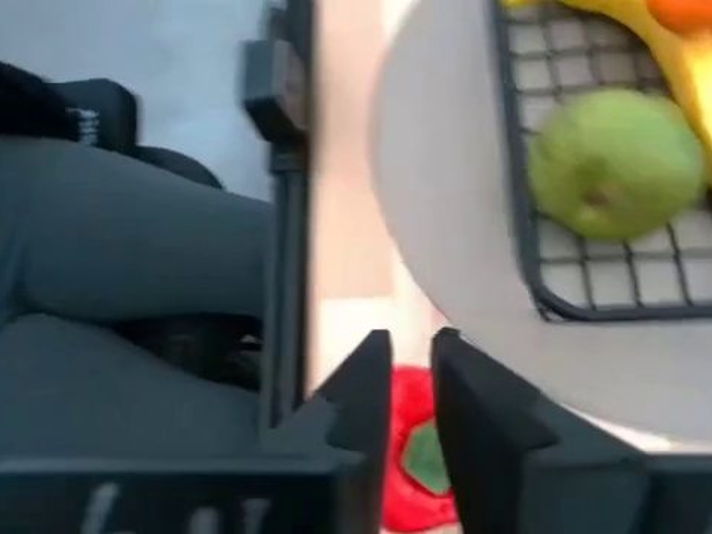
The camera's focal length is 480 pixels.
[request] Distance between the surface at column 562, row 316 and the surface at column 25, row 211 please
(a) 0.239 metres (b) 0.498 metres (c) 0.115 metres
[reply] b
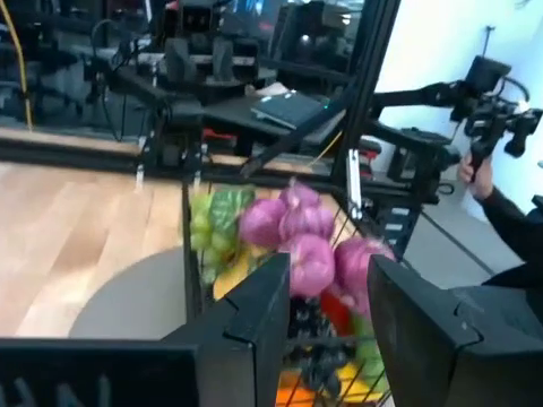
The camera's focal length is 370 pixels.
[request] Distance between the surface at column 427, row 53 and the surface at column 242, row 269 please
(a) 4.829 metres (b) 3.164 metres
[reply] b
